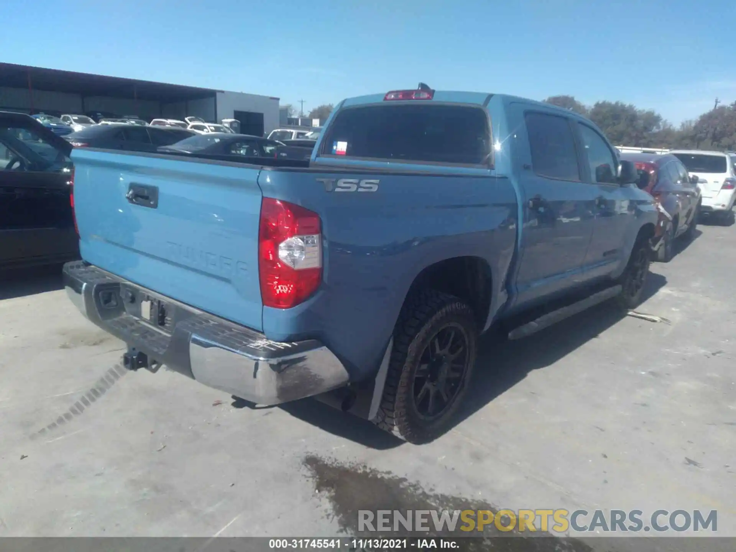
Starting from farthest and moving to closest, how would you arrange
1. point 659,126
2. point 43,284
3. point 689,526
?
point 659,126
point 43,284
point 689,526

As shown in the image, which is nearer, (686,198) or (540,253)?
(540,253)

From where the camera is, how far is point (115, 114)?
153 ft

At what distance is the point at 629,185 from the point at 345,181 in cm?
394

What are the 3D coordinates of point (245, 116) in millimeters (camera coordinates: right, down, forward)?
(-10143, -13190, 46250)

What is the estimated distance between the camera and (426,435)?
329cm

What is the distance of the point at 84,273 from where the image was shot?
3387mm

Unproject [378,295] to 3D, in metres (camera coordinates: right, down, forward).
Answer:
(0.05, 0.09, 2.66)

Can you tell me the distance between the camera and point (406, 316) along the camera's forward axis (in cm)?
300

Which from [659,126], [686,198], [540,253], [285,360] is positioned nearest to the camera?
[285,360]

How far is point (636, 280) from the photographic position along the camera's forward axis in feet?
20.2

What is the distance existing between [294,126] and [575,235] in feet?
146

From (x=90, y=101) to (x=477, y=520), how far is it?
58.1 metres

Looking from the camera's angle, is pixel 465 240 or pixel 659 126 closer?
pixel 465 240

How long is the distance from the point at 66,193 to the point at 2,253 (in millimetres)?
829

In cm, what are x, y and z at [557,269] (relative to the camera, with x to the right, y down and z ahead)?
(144, -5, 425)

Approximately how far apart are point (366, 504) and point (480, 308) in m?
1.43

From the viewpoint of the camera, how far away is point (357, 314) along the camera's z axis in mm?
2582

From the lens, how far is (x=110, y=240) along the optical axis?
3.24 meters

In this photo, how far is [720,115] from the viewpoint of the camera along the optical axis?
4731cm

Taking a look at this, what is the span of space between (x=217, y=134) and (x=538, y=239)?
35.9ft

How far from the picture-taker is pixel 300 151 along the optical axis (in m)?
11.8
